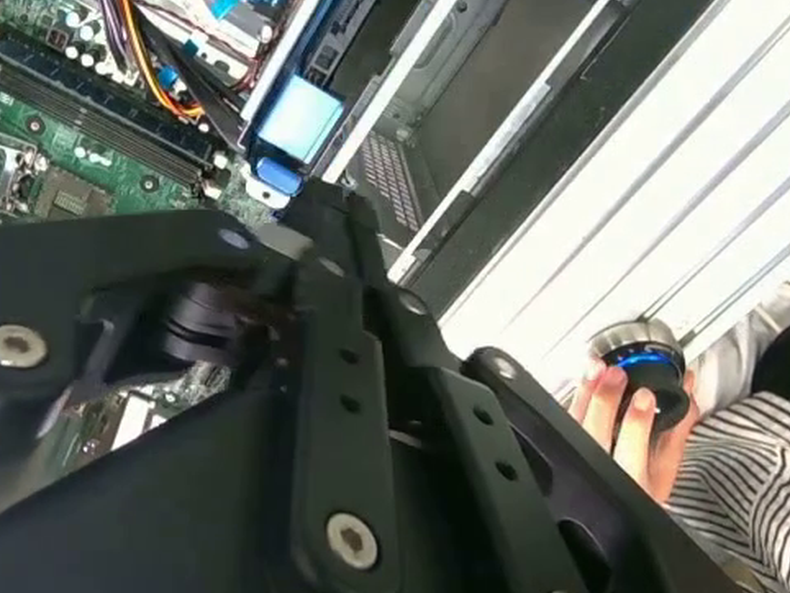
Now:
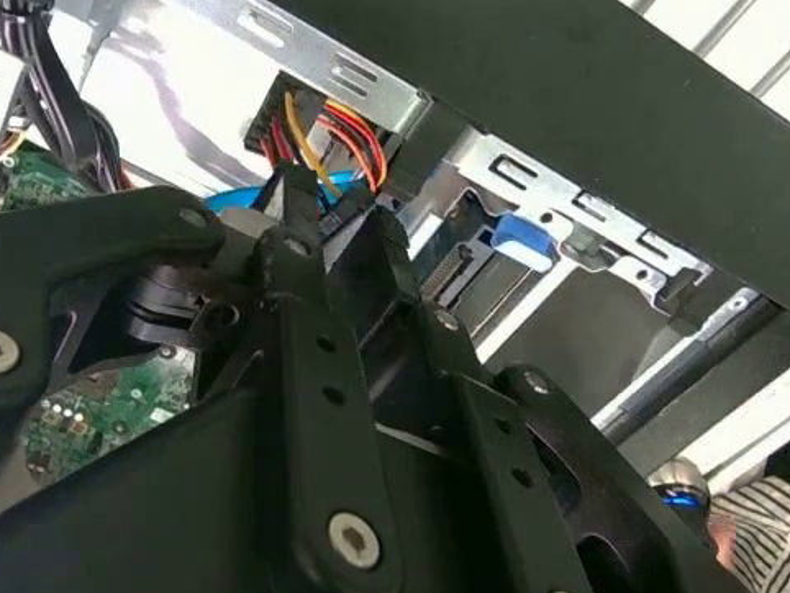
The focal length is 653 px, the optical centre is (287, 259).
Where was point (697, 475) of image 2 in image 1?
[672, 340]
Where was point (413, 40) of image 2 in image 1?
out of view
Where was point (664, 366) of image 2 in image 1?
[584, 32]
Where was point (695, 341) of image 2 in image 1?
[611, 1]
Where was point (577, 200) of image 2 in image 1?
out of view
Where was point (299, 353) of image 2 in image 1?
on the gripper
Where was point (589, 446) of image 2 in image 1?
on the gripper
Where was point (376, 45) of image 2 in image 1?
out of view
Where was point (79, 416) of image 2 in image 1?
hidden
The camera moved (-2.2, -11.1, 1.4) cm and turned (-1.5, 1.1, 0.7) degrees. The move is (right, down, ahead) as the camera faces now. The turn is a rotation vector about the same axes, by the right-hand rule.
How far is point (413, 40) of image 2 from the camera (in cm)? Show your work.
Match in image 1: out of view, so can't triangulate
Depth ≈ 13.7 cm
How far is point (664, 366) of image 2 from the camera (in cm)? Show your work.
Match in image 1: (584, 32)
Lens distortion: small
Without the rotation = (584, 32) rotated by (1.5, -1.1, -0.7) degrees = (569, 11)
Parallax in y = 11 − 366 = -355 px
Pixels from centre = 11 − 259 = -248 px
Depth = (focal length × move down − pixels from centre × move ahead) / parallax = (653 × (-11.1) − (-248) × 1.4) / (-355) = (-7248.3 − (-347.2)) / (-355) = -6901.1 / (-355) = 19.4 cm
